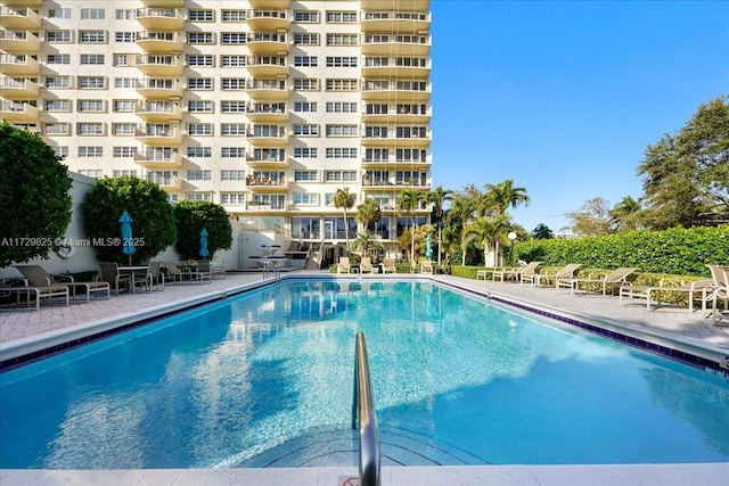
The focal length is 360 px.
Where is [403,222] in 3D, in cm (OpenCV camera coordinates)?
(395, -206, 3606)

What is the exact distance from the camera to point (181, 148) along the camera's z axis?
3553 cm

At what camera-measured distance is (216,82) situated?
35562mm

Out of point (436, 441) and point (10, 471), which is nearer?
point (10, 471)

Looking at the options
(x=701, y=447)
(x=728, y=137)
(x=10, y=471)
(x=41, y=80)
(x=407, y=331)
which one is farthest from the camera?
(x=41, y=80)

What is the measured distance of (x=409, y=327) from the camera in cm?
855

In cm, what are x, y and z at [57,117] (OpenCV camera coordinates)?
(-2967, -1211, 3466)

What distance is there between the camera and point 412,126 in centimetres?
3591

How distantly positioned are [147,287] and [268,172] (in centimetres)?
2459

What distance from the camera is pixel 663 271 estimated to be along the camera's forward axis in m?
12.4

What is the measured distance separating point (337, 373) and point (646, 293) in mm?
8766

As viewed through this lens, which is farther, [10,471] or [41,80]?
[41,80]

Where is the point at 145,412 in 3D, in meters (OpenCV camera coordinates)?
(-2.43, 1.88, 3.97)

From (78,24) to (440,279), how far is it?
4272 cm

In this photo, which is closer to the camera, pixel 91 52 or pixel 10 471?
pixel 10 471

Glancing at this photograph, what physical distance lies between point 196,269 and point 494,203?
22146mm

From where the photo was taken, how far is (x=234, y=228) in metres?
27.7

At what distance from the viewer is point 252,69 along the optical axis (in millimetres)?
34781

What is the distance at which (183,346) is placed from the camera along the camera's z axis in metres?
6.77

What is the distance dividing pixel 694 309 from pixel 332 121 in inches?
1279

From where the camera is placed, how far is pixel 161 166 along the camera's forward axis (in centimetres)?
3500

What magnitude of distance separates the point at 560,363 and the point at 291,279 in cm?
1662

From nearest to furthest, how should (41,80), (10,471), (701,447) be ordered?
(10,471)
(701,447)
(41,80)
